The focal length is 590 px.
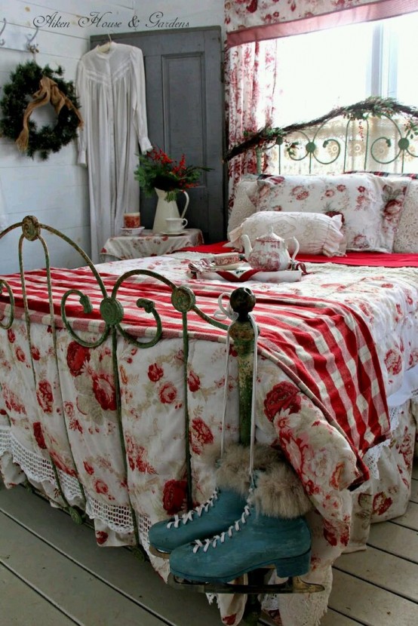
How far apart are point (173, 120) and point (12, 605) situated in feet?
9.62

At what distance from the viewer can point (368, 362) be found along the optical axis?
5.28 feet

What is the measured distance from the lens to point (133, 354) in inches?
56.2

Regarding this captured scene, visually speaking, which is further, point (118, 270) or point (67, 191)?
point (67, 191)

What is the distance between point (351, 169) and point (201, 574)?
2526 mm

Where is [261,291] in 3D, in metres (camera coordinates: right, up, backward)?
(0.17, 0.07, -1.94)

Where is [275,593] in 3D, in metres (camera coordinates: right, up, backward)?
(0.14, -0.57, -1.21)

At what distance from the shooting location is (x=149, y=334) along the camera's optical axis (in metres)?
1.41

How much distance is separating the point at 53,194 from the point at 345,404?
2.79 m

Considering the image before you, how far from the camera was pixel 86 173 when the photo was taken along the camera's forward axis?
12.7 feet

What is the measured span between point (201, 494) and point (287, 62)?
8.86 ft

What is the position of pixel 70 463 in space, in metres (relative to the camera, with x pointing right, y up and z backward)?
(-0.39, -0.43, -1.67)

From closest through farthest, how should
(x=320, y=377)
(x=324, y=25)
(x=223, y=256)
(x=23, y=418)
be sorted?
(x=320, y=377) < (x=23, y=418) < (x=223, y=256) < (x=324, y=25)

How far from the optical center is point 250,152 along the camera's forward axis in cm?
346

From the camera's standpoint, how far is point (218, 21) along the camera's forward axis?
3.58 metres

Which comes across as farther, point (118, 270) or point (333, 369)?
point (118, 270)

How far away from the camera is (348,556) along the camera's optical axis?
1.67 metres

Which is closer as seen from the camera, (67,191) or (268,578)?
(268,578)

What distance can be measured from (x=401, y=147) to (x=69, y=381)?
2.17 metres

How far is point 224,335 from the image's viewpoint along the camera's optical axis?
1.33m

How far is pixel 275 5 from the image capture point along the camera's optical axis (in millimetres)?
3199

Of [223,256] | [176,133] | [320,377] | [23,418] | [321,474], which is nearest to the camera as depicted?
[321,474]

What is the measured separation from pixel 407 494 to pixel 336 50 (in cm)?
238
